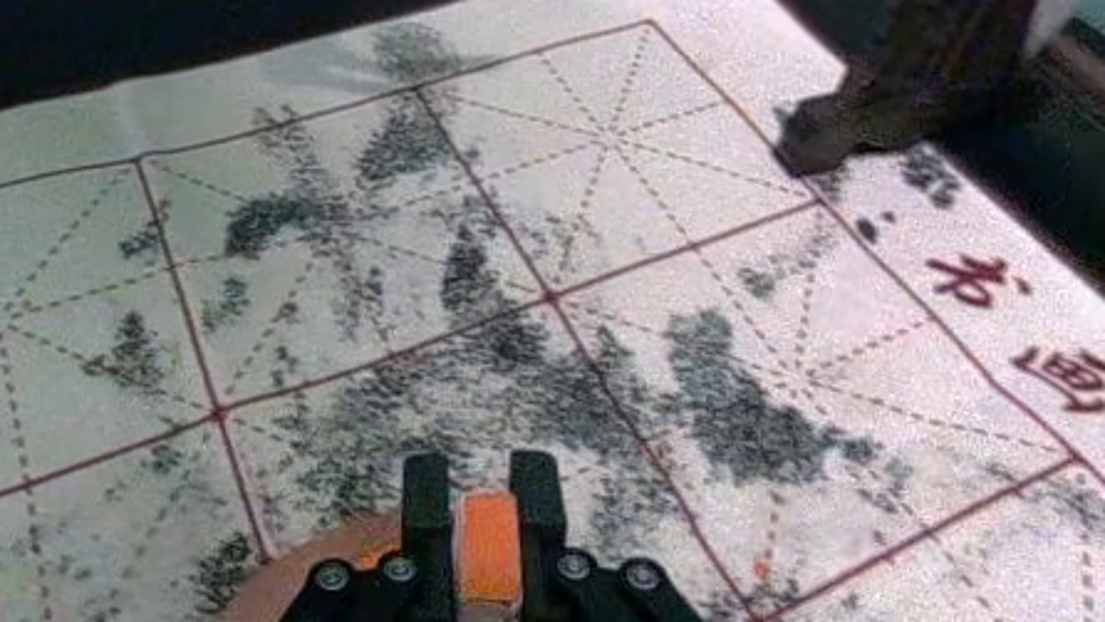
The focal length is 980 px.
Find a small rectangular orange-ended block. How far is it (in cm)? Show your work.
Location: (489, 546)
Edges: (485, 491), (490, 605)
Size in pixels = √((490 − 485)² + (605 − 491)²) = 114 px
True size ≈ 1.7 cm
Depth = focal length × true size ÷ size in pixels = 980 × 1.7 ÷ 114 = 14.6 cm
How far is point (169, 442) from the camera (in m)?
0.250
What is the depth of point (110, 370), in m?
0.264
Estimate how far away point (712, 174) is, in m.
0.317
